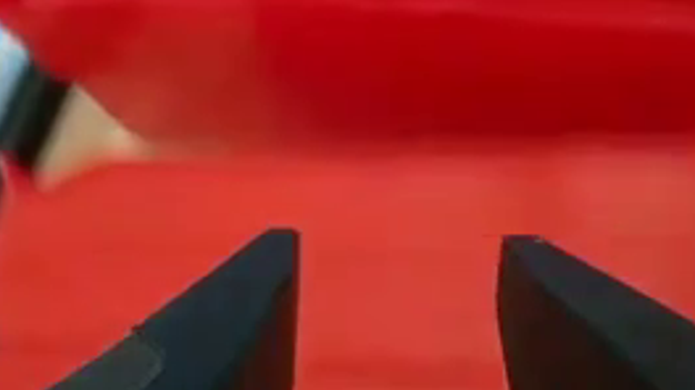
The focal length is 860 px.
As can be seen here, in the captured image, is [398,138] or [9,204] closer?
[9,204]

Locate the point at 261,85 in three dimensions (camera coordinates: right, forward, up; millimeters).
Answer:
(-30, 291, 38)

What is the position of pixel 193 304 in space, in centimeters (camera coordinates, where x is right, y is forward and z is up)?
(-1.5, 8.2, -1.0)

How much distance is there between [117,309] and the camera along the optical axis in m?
0.216

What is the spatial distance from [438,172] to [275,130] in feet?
0.400

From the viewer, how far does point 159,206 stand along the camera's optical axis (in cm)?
22.5

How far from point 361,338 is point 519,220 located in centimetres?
4.6

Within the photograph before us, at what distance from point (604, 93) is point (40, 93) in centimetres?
26.8

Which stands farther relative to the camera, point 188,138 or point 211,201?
point 188,138

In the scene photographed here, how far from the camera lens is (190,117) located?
12.89 inches

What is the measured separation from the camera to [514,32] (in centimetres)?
22.9

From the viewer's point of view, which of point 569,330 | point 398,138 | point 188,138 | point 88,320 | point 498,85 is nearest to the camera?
point 569,330

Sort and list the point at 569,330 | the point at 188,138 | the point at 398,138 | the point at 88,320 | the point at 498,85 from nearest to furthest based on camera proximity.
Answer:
the point at 569,330
the point at 88,320
the point at 498,85
the point at 398,138
the point at 188,138

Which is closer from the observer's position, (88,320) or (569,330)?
(569,330)

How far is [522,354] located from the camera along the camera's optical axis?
0.318 ft

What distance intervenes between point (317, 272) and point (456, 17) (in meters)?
0.079

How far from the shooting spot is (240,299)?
0.275 feet

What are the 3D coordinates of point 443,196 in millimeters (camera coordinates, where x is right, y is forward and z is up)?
(23, 207, 0)

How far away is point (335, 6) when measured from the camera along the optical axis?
9.46 inches

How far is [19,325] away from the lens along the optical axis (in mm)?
221

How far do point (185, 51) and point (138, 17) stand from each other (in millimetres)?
20

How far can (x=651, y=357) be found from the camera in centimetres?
7.3

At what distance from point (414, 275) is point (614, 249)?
0.149 ft
